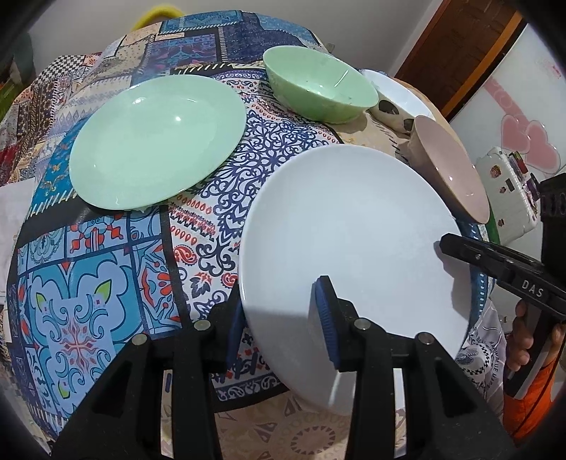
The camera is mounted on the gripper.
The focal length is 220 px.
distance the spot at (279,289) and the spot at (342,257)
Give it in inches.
approx. 2.1 in
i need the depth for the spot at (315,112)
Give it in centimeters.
approx. 20.3 cm
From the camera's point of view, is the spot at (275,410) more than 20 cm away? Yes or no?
no
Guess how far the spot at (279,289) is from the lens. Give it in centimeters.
approx. 11.1 cm
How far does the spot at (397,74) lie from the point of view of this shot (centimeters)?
approx. 159.2 cm
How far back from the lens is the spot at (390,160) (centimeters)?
approx. 16.9 cm
